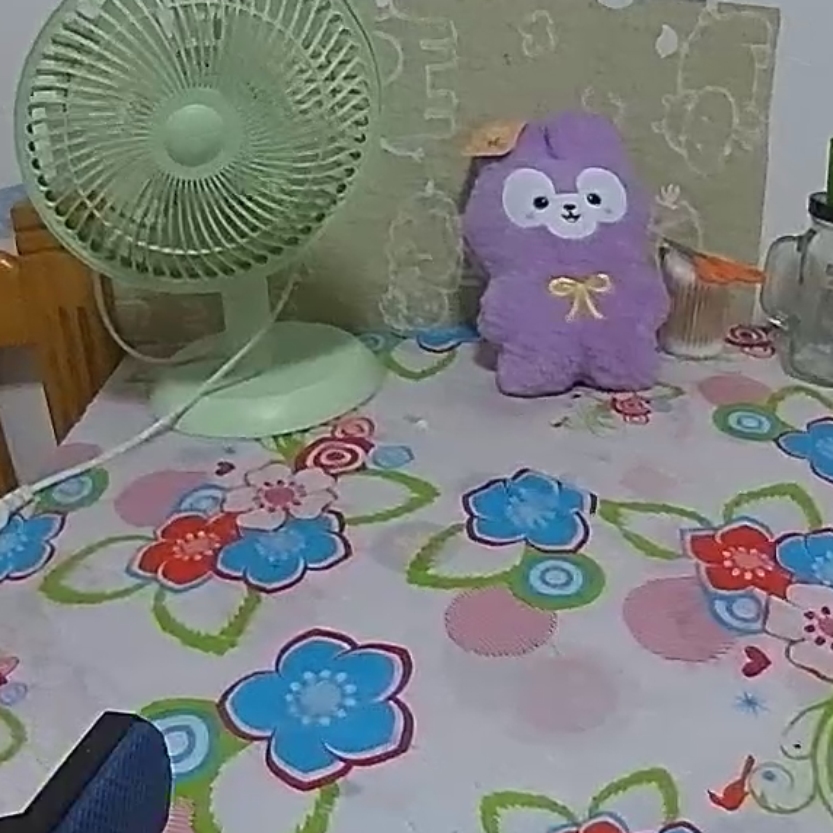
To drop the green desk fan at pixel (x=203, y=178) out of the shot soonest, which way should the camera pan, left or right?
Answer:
right
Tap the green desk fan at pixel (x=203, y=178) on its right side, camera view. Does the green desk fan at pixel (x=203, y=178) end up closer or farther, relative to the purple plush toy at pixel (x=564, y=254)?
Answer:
farther
